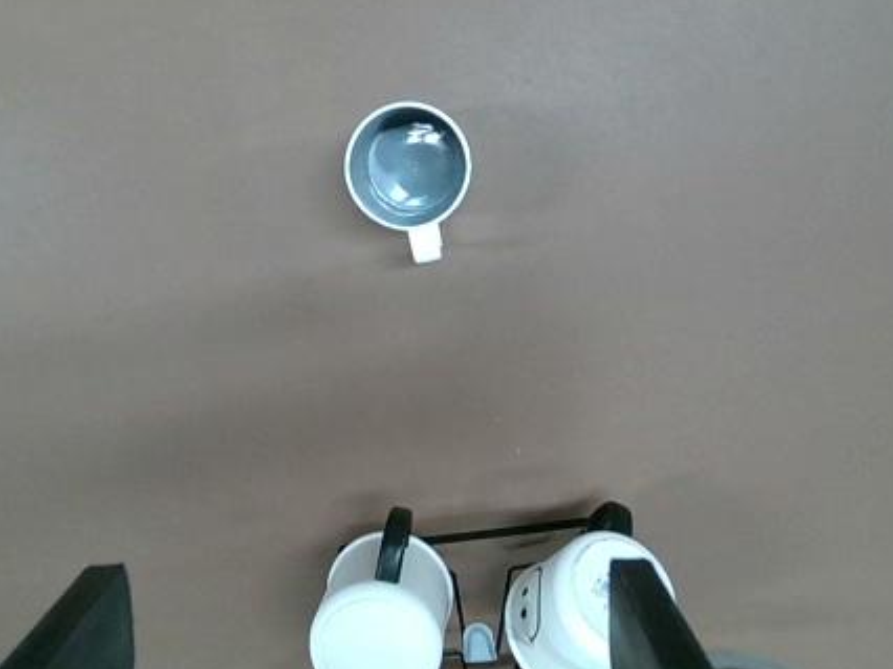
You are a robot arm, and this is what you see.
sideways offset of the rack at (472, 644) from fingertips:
Right by 4.6 centimetres
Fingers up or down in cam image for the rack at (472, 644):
Down
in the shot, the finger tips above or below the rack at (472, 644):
Above
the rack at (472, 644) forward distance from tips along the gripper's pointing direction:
34.1 centimetres
